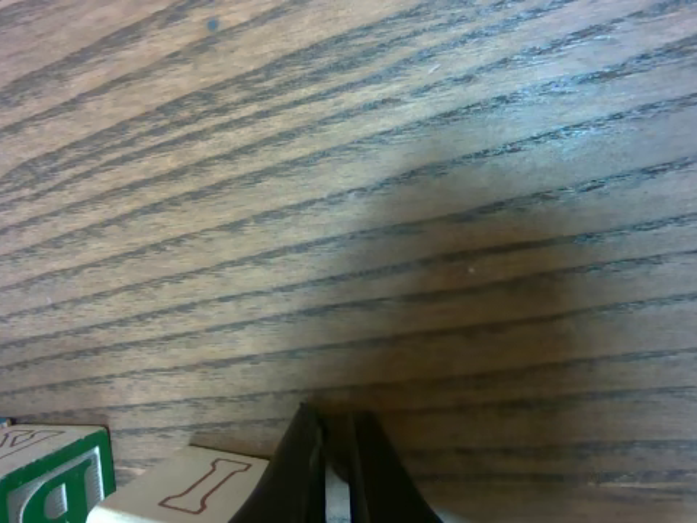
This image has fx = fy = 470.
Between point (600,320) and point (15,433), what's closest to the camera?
Between point (600,320) and point (15,433), the one more in the foreground is point (600,320).
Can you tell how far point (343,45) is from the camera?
From the viewpoint of this photo, point (343,45) is 97 mm away.
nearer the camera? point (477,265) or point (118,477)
Comparing point (477,265) and point (118,477), the smaller distance from the camera belongs to point (477,265).
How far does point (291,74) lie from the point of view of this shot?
Measured from the camera, point (291,74) is 100 mm away.
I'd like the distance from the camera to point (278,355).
The distance between the camera and point (278,355) comes out to 103 mm.
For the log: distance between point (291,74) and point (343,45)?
The segment joining point (291,74) and point (343,45) has a length of 13 mm.
